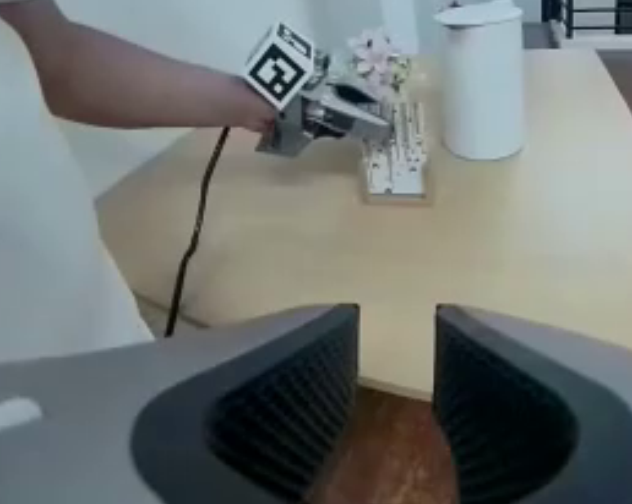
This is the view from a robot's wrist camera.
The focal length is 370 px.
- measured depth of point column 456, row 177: 0.511 m.
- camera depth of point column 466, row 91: 0.462 m.
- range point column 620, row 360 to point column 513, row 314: 0.297 m.
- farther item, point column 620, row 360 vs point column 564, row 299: Point column 564, row 299.
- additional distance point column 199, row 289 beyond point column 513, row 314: 0.139 m.
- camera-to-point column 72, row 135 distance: 0.642 m.
